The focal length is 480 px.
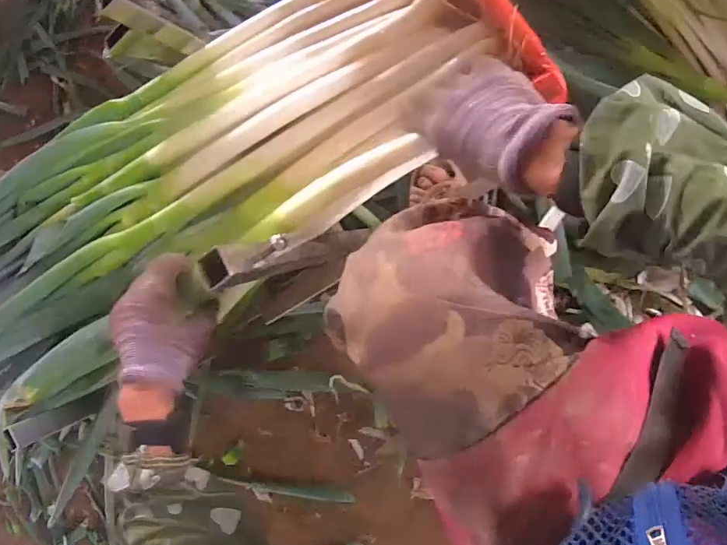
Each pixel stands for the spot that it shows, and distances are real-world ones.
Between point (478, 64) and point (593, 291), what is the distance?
420mm

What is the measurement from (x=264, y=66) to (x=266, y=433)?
25.41 inches

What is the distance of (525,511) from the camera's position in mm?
306

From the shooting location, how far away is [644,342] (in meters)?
0.337

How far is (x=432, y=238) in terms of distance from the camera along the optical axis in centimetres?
30.0

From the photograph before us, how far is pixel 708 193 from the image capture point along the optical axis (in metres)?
0.215

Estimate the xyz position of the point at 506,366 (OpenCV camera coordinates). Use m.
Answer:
(0.088, 0.060, 0.287)

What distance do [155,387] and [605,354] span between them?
0.360m

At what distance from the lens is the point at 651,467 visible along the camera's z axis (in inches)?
11.61

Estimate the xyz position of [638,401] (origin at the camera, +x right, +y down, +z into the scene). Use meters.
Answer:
(0.205, 0.105, 0.314)

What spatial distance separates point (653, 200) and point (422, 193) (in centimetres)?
43.9

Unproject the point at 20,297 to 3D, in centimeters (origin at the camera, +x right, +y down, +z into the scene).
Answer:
(-43.4, 4.6, 49.0)

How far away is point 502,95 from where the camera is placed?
329 mm

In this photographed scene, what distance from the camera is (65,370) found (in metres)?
0.441

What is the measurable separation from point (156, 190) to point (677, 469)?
0.541 metres

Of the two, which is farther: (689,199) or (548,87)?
(548,87)

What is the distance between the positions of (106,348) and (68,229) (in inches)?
5.99

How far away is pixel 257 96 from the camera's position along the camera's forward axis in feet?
1.467

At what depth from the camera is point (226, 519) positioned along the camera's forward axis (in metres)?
0.369
